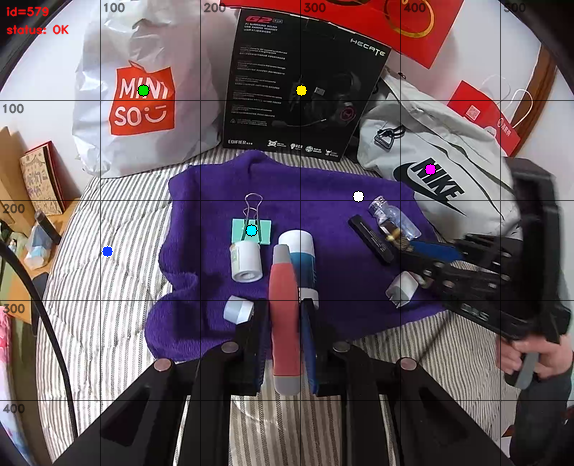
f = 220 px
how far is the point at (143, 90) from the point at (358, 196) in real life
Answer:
About 31.6cm, straight-line.
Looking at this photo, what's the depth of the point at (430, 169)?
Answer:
28.0cm, roughly.
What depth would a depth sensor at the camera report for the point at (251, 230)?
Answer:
Around 22.8cm.
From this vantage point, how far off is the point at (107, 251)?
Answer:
About 19.9cm from the camera.
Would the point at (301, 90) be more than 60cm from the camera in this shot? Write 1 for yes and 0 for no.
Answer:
0
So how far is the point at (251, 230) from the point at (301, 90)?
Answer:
Around 21.4cm.
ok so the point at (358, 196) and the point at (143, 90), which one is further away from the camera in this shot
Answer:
The point at (358, 196) is the farther one.
